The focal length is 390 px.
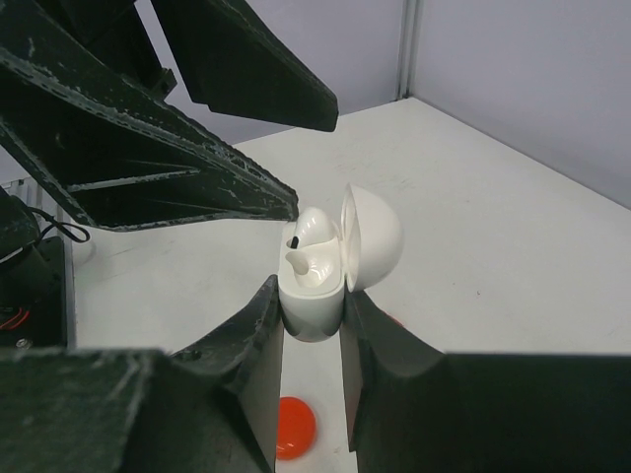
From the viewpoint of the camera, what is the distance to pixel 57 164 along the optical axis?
126mm

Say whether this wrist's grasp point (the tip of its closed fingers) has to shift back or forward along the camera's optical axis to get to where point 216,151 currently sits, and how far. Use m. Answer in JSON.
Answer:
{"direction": "back", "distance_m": 0.027}

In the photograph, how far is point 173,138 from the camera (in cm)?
11.7

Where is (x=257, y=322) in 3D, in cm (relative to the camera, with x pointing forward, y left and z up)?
(9.6, 1.5, -2.1)

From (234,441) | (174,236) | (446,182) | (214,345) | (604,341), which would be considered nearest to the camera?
(234,441)

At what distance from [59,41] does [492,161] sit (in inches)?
25.53

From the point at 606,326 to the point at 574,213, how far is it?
195 millimetres

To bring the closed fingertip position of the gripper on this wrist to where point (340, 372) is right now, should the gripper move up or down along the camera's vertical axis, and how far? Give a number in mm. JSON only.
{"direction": "down", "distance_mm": 109}

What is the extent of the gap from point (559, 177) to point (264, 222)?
18.08 inches

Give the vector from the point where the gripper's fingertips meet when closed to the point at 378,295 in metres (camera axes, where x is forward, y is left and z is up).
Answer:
(0.283, -0.070, -0.045)

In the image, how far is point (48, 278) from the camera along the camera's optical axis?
0.440m

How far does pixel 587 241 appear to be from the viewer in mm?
482

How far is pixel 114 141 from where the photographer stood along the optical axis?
127 mm

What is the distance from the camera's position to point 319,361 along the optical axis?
1.224 feet

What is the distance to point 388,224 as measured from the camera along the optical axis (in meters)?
0.114

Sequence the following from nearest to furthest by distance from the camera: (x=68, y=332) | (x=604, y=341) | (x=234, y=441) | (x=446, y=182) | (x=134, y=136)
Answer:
(x=234, y=441)
(x=134, y=136)
(x=604, y=341)
(x=68, y=332)
(x=446, y=182)

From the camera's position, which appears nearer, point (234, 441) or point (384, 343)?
point (234, 441)

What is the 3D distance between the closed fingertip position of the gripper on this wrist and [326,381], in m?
0.237

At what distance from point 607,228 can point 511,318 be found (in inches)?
8.96

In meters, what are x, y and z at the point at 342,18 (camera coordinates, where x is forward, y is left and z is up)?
(0.747, -0.050, 0.434)

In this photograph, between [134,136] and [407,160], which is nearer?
[134,136]

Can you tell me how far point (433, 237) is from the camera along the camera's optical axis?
500 millimetres

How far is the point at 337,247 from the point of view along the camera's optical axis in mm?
126

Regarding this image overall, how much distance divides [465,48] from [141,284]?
2.269 ft

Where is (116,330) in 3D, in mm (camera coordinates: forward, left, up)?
(409, 215, -98)

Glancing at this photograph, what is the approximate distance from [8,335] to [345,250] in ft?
1.460

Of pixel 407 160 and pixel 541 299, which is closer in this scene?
pixel 541 299
